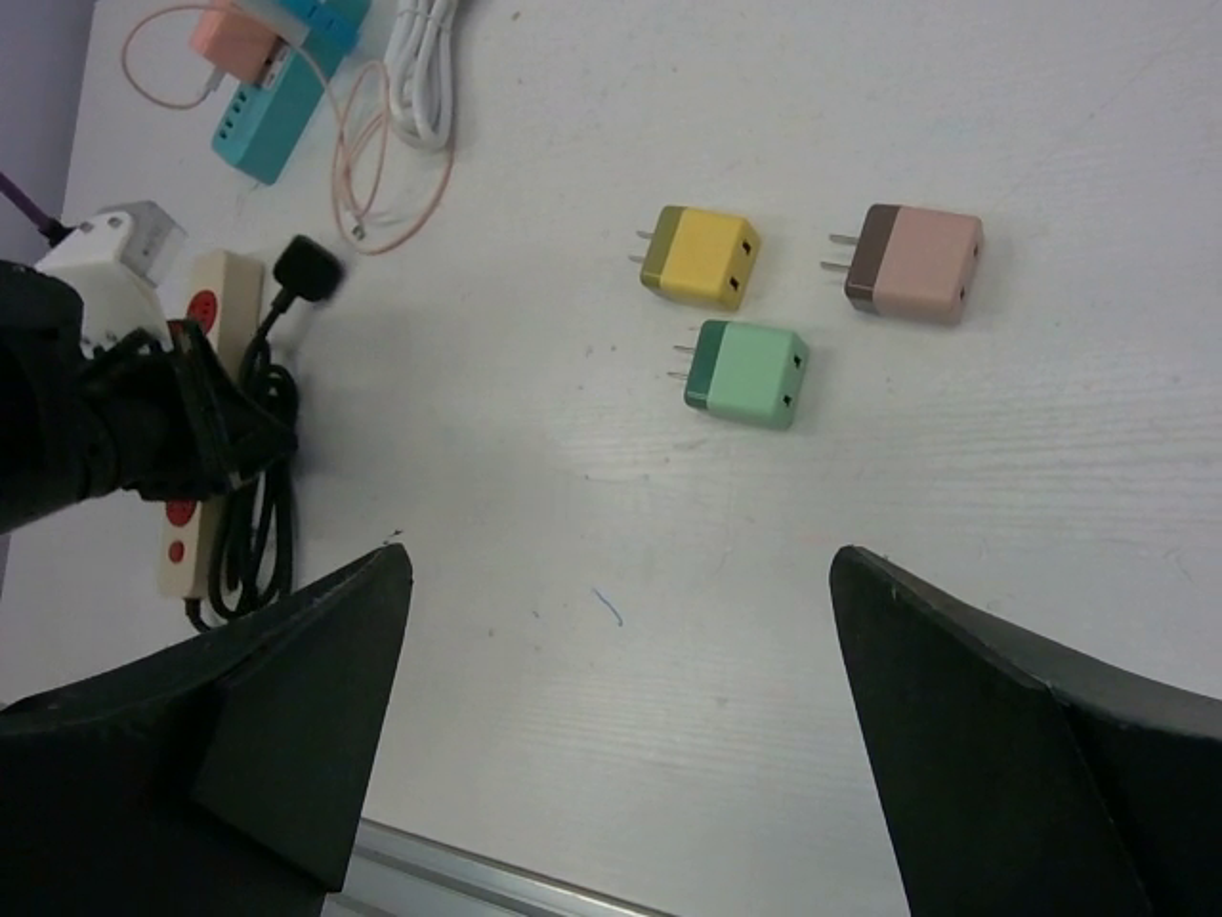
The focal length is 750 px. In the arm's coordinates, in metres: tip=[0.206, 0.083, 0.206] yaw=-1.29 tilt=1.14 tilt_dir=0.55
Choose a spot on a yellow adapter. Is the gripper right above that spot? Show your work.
Yellow adapter: pixel (697, 262)
Where the gripper would land: (859, 591)
Error right in the image ≈ -0.057 m
Error up in the image ≈ 0.149 m
Image right, in the arm's axes = (cos(yaw), sin(yaw)) = (cos(-1.29), sin(-1.29)) = (0.277, -0.961)
Image up, in the arm's axes = (-sin(yaw), cos(yaw)) = (0.961, 0.277)
Move = error right * image right + error up * image up = -0.057 * (0.277, -0.961) + 0.149 * (0.961, 0.277) = (0.127, 0.096) m
Goal = tip + move = (0.206, 0.083) + (0.127, 0.096) = (0.333, 0.179) m
Length of the move = sqrt(0.127^2 + 0.096^2) = 0.159 m
Lined up (within 0.02 m)? 0.159 >= 0.02, so no
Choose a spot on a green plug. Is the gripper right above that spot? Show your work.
Green plug: pixel (749, 367)
Where the gripper would land: (859, 591)
Error right in the image ≈ -0.034 m
Error up in the image ≈ 0.095 m
Image right, in the arm's axes = (cos(yaw), sin(yaw)) = (cos(-1.29), sin(-1.29)) = (0.277, -0.961)
Image up, in the arm's axes = (-sin(yaw), cos(yaw)) = (0.961, 0.277)
Move = error right * image right + error up * image up = -0.034 * (0.277, -0.961) + 0.095 * (0.961, 0.277) = (0.082, 0.059) m
Goal = tip + move = (0.206, 0.083) + (0.082, 0.059) = (0.288, 0.142) m
Length of the move = sqrt(0.082^2 + 0.059^2) = 0.101 m
Lined up (within 0.02 m)? 0.101 >= 0.02, so no
